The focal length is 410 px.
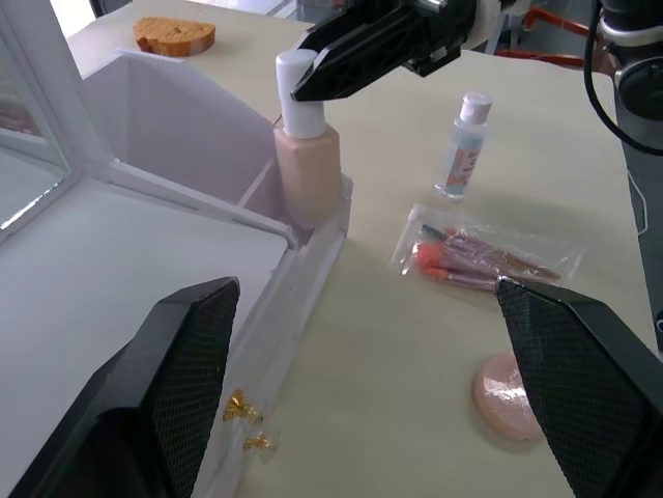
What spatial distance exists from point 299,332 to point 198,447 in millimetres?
206

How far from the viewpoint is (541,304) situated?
0.08 m

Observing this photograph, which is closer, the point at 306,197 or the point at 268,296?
the point at 268,296

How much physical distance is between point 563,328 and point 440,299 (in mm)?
254

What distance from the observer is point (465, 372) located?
0.28 meters

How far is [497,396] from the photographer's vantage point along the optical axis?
0.877ft

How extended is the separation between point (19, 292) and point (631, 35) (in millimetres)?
418

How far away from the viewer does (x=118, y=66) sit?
29.1 cm

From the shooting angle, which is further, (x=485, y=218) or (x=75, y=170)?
(x=485, y=218)

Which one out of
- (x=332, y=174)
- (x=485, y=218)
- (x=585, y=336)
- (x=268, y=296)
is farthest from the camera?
(x=485, y=218)

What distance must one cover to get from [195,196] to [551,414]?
0.19 metres

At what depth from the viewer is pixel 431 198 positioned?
0.40 meters

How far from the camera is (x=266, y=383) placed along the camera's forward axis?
8.88 inches

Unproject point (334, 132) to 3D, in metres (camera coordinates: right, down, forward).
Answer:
(0.002, -0.073, 0.261)

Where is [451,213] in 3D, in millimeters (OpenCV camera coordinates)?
(113, -33, 385)

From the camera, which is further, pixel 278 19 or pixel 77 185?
pixel 278 19

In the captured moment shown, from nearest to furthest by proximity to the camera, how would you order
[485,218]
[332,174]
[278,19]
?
1. [332,174]
2. [485,218]
3. [278,19]

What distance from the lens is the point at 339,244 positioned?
347 mm

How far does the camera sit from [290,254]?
0.20m

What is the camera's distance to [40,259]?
18.9 cm

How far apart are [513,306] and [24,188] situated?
22.6cm

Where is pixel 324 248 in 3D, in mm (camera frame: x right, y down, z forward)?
(-5, 0, 306)

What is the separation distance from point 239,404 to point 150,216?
10.5 centimetres
